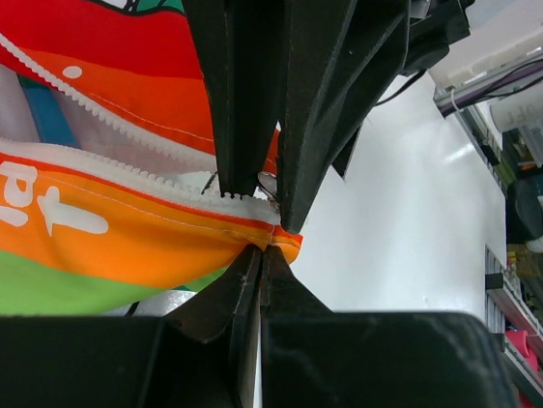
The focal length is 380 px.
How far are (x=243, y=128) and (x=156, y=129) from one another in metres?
0.053

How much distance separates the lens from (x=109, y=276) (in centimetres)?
14.1

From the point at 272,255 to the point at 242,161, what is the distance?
34mm

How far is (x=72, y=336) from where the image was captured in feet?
0.109

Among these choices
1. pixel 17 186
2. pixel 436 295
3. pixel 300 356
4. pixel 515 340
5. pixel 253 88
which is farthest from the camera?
pixel 515 340

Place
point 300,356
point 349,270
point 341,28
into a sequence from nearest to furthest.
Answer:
point 300,356 → point 341,28 → point 349,270

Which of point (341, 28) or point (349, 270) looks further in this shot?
point (349, 270)

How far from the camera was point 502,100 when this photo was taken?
995 millimetres

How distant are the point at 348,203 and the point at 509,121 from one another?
824 millimetres

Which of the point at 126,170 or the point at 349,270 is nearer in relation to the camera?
the point at 126,170

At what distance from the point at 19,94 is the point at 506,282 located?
76.1cm

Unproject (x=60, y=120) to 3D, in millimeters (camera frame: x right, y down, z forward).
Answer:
(-104, -41, 187)

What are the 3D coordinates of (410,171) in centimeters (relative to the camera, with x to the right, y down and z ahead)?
(21.2, -4.9, 57.4)

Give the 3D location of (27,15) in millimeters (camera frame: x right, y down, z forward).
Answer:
(-120, -93, 188)

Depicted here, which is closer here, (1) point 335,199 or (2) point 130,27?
(2) point 130,27

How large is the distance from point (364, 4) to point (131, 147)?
0.111m

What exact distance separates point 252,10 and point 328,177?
312 millimetres

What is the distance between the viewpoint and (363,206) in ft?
1.478

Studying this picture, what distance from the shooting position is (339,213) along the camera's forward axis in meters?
0.412

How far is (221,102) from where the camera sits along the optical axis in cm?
12.1

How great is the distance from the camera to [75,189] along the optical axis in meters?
0.148

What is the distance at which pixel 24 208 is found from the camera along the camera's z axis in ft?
0.523

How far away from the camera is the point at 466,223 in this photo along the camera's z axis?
0.688 metres
